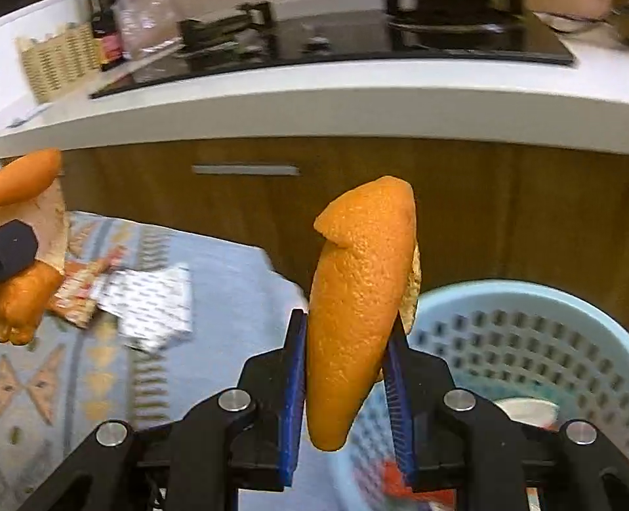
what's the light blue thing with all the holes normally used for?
a plastic basket like that is normally used for holding things, such as rubbish or laundry.

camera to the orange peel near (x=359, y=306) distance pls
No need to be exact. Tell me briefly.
About 10 centimeters.

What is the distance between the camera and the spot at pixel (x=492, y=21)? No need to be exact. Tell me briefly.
46 centimeters or so.

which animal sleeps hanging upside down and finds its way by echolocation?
a bat

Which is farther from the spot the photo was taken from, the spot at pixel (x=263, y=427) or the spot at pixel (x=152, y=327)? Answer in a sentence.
That's the spot at pixel (x=152, y=327).

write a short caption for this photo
gripper holding a piece of orange peel

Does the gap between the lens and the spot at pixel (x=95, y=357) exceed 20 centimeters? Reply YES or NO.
YES

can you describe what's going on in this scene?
a black gripper with blue pads is holding up a piece of orange peel in what looks like a kitchen. below it there's a patterned blue cloth with some wrappers on it, next to a light blue basket with a few things inside. a white counter with a black cooktop runs along the back, above wooden cabinets.

